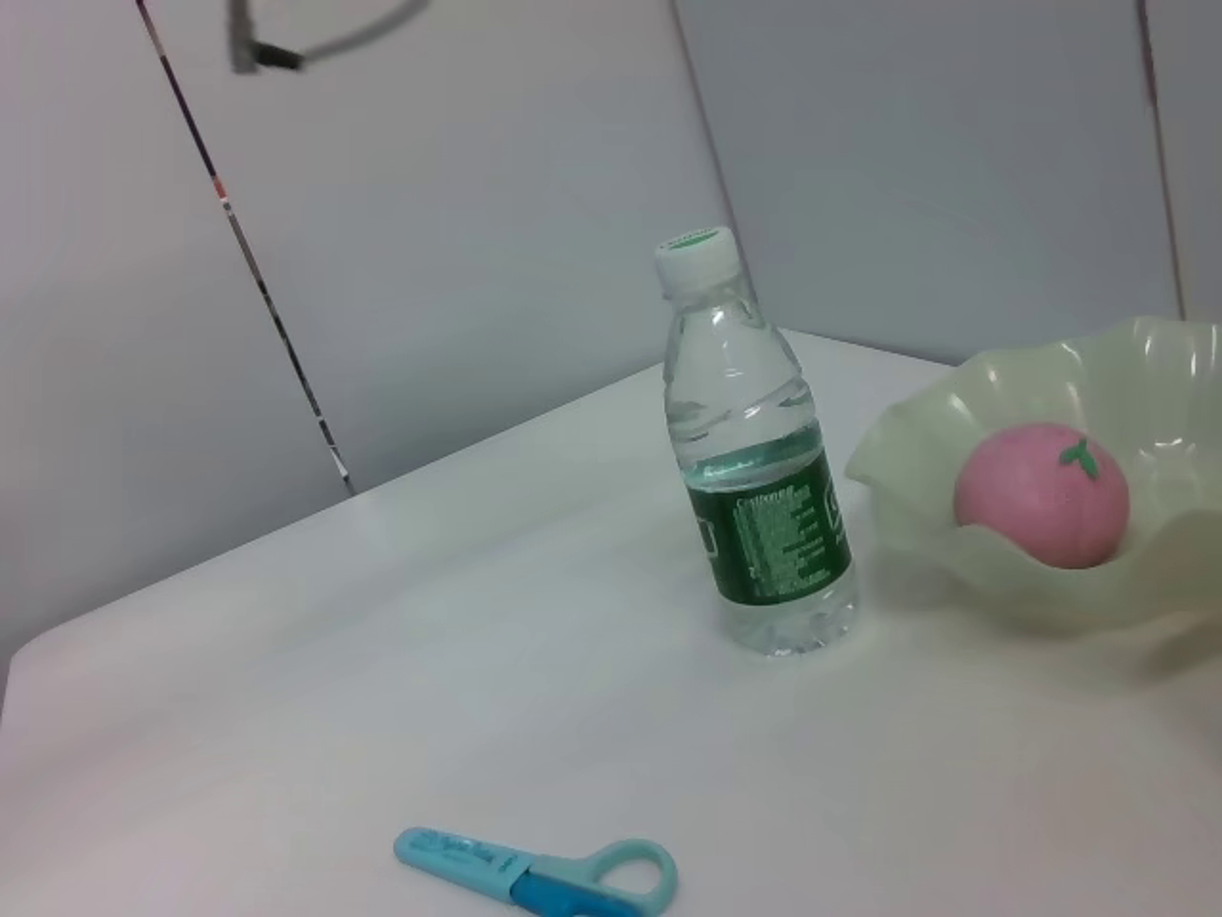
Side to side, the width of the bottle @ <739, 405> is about fifty-eight millimetres.
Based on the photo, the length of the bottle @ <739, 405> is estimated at one hundred seventy-seven millimetres.
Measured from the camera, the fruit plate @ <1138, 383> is five hundred forty-five millimetres away.
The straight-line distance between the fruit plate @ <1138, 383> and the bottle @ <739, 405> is two hundred twenty millimetres.
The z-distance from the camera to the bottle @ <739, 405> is four hundred forty-seven millimetres.
